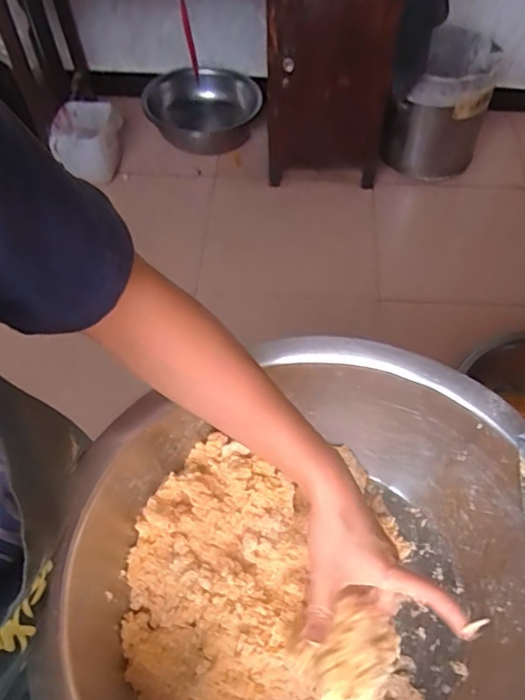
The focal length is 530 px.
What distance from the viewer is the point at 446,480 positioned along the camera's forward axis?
1.780ft

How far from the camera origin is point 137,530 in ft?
1.640

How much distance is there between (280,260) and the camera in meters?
2.003

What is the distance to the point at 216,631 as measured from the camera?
1.424 ft

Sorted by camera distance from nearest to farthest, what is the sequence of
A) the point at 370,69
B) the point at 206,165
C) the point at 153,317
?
the point at 153,317
the point at 370,69
the point at 206,165

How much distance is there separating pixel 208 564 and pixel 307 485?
0.542 feet

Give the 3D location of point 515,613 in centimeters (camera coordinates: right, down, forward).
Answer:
(24.1, 24.9, 45.3)

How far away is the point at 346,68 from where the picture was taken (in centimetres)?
176.1

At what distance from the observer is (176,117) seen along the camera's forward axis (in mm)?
2114

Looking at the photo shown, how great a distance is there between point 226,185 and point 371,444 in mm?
1677

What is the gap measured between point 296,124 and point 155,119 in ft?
1.867

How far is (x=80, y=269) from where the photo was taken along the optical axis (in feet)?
1.013

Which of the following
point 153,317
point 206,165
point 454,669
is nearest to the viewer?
point 153,317

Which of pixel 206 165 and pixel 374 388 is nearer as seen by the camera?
pixel 374 388

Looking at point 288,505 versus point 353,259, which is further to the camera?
point 353,259

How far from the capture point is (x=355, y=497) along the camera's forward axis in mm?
379

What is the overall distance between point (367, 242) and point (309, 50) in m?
0.564

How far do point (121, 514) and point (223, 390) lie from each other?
20.3 cm

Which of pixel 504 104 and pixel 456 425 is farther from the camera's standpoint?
pixel 504 104

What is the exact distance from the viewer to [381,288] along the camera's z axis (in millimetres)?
1759

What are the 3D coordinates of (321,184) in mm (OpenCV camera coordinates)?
(213, -564, 1996)

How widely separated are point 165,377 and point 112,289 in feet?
0.297

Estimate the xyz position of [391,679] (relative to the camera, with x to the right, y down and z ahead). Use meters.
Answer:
(0.122, 0.311, 0.447)
